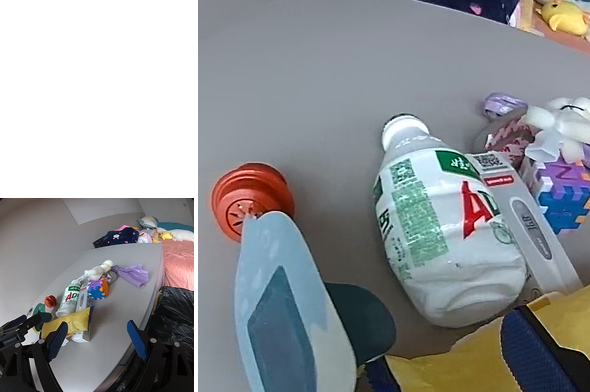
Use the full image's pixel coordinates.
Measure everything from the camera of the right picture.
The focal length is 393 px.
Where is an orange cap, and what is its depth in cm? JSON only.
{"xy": [249, 204], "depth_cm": 19.2}
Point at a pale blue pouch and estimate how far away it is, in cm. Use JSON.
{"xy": [281, 334], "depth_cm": 14.1}
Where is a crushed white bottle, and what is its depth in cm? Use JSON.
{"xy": [437, 226], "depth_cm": 18.7}
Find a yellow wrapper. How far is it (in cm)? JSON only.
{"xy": [475, 388], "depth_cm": 12.5}
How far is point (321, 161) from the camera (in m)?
0.267
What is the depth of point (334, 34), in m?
0.411
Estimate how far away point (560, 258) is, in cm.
18.4
